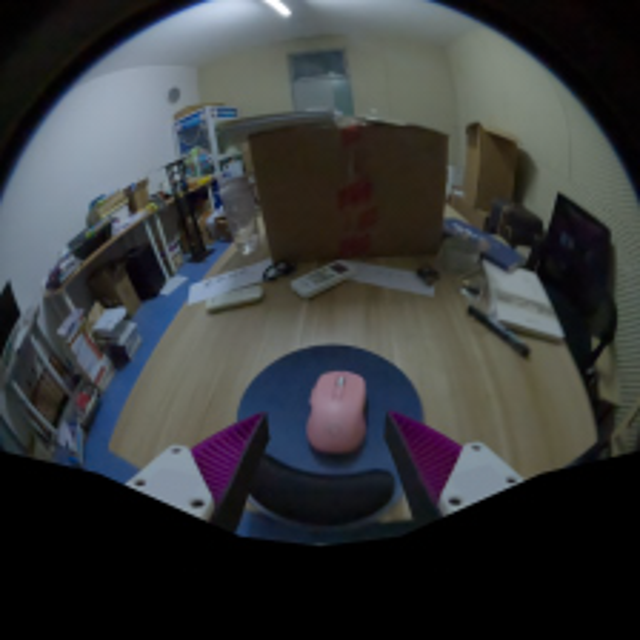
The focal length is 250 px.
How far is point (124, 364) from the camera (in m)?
1.339
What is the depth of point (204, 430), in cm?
27.8
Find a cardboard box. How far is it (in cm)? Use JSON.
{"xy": [355, 190], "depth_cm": 46.1}
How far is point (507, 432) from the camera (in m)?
0.224
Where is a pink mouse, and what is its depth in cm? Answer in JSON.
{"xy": [335, 424], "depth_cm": 23.9}
